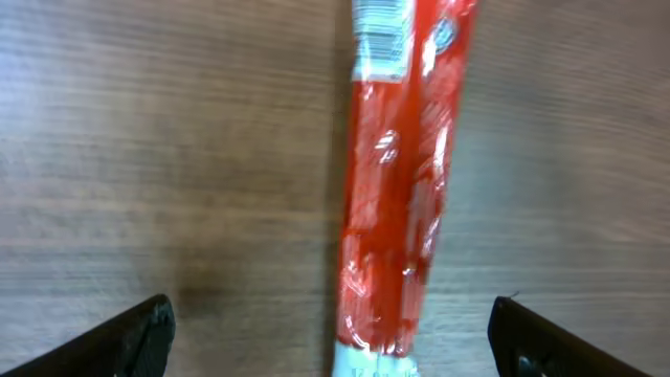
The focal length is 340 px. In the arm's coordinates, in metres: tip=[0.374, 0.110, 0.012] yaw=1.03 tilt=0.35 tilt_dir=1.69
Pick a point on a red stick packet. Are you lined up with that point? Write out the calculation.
Red stick packet: at (412, 32)
Going straight down, the gripper lands at: (314, 279)
Error right in the picture ~ 0.025 m
Error up in the picture ~ 0.077 m
Picture right, in the arm's axes = (cos(yaw), sin(yaw)) = (cos(1.03), sin(1.03)) = (0.515, 0.857)
Picture up, in the arm's axes = (-sin(yaw), cos(yaw)) = (-0.857, 0.515)
Move = error right * picture right + error up * picture up = 0.025 * (0.515, 0.857) + 0.077 * (-0.857, 0.515) = (-0.053, 0.061) m
New position = tip + move = (0.374, 0.110) + (-0.053, 0.061) = (0.321, 0.171) m
Distance to move = sqrt((-0.053)**2 + 0.061**2) = 0.081 m
Lined up (within 0.02 m)? 0.081 >= 0.02, so no
